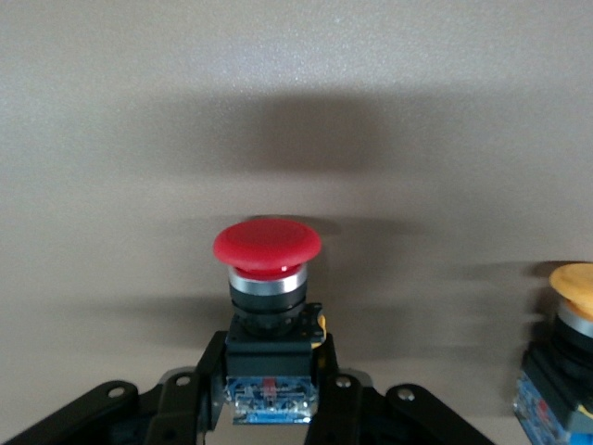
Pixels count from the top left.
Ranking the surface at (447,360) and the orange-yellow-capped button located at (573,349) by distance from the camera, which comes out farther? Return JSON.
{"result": "surface at (447,360)"}

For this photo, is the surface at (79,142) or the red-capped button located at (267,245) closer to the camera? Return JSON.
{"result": "red-capped button located at (267,245)"}

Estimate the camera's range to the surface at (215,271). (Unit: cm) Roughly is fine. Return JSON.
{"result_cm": 17}

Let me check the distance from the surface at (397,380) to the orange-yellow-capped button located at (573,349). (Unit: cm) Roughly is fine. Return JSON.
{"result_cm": 7}

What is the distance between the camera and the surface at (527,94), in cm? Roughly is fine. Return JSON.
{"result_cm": 13}

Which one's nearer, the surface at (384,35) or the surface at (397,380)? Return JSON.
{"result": "surface at (384,35)"}

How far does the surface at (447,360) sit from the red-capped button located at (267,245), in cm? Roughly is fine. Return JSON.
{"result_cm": 11}

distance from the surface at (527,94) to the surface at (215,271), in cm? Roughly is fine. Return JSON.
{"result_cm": 15}

